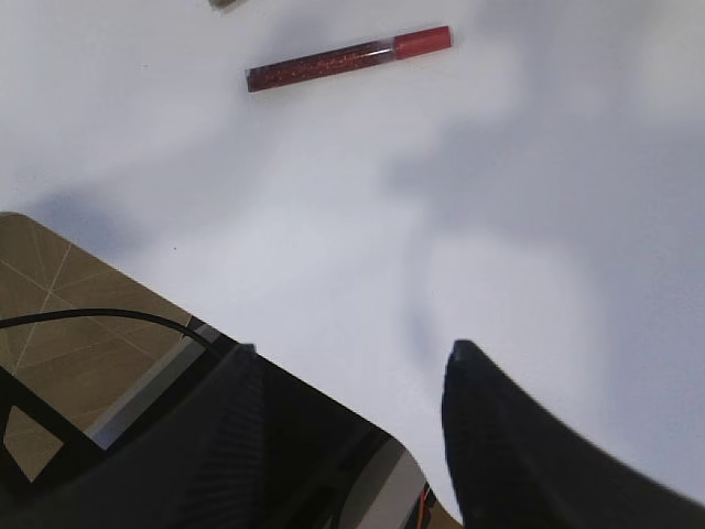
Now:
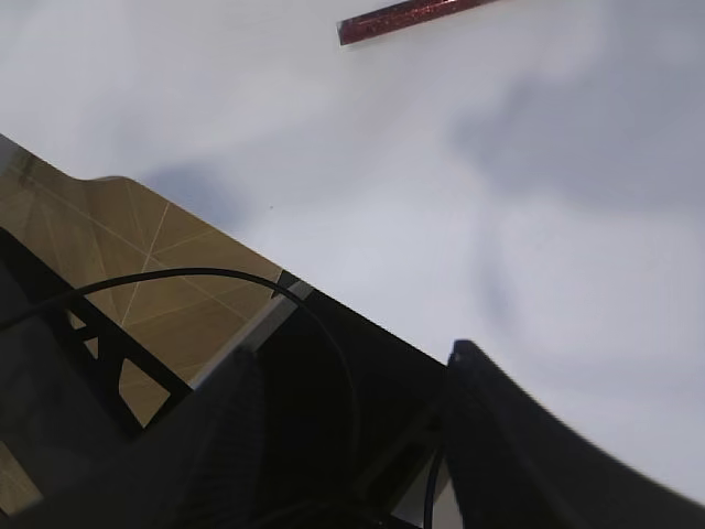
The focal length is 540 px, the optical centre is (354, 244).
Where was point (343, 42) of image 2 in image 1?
[251, 89]
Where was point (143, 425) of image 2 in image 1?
[31, 479]
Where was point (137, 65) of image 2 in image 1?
[37, 99]
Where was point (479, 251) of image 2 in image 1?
[379, 293]
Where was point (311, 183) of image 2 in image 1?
[217, 224]
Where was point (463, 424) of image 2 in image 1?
on the gripper
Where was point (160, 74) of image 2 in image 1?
[62, 109]
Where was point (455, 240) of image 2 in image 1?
[357, 282]
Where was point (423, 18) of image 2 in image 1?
[327, 72]
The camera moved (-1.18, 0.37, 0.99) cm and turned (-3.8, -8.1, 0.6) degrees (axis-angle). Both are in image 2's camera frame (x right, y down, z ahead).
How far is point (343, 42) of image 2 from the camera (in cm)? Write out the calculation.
Match in image 1: (251, 89)
Lens distortion: small
Without the rotation = (251, 89) rotated by (3.8, 8.1, -0.6) degrees = (325, 53)
Disparity in x = 325 - 343 = -18 px
Pixels from centre = 325 - 354 = -29 px
Depth = (focal length × move right - pixels from centre × move ahead) / disparity = (540 × (-1.18) - (-29) × 0.99) / (-18) = (-637.2 - (-28.71)) / (-18) = -608.49 / (-18) = 33.8 cm
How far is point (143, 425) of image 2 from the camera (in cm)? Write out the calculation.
Match in image 1: (31, 479)
Lens distortion: small
Without the rotation = (31, 479) rotated by (3.8, 8.1, -0.6) degrees = (136, 426)
Disparity in x = 136 - 143 = -7 px, too small to triangulate
Estimated depth ≈ 52.4 cm
